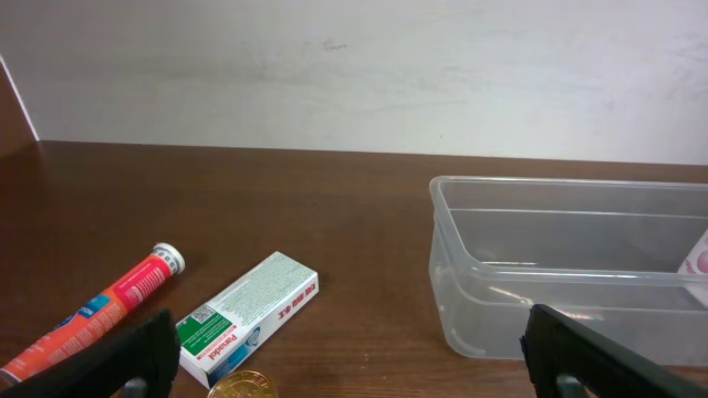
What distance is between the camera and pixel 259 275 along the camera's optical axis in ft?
1.040

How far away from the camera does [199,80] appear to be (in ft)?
1.907

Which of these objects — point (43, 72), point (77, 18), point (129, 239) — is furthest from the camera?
point (43, 72)

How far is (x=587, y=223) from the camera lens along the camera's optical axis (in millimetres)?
350

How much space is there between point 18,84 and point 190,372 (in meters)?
0.643

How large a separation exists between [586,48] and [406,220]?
1.318 ft

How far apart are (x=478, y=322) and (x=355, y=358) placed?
0.321 ft

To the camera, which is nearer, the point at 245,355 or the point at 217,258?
the point at 245,355

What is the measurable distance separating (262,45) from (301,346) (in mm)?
456

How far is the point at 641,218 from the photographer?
1.130 feet

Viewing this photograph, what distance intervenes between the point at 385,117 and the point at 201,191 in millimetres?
312

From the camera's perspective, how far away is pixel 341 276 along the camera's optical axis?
359 millimetres

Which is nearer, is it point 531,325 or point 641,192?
point 531,325

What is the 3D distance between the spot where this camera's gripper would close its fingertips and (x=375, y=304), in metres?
0.243

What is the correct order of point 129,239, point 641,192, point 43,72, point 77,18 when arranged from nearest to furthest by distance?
point 641,192
point 129,239
point 77,18
point 43,72

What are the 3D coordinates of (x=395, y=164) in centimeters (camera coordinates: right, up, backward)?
(6.6, 5.9, -59.3)

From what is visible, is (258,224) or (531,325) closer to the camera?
(531,325)

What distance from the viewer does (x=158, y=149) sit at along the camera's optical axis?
0.619 metres

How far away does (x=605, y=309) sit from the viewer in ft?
0.784

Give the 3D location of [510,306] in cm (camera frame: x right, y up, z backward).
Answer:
(10.5, -7.2, -24.2)

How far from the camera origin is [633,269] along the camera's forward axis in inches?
14.78

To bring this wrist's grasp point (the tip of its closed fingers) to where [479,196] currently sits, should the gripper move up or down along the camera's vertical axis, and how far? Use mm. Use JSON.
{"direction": "up", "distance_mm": 37}

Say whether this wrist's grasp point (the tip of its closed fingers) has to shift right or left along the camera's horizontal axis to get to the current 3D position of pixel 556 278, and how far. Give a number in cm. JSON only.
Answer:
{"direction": "right", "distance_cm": 12.8}

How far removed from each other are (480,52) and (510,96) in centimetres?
9.0

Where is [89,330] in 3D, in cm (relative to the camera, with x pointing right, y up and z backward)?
(-20.1, -9.8, -26.8)

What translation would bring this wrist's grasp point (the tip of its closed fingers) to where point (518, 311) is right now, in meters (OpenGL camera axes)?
(0.113, -0.043, -0.150)

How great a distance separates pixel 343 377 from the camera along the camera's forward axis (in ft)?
0.870
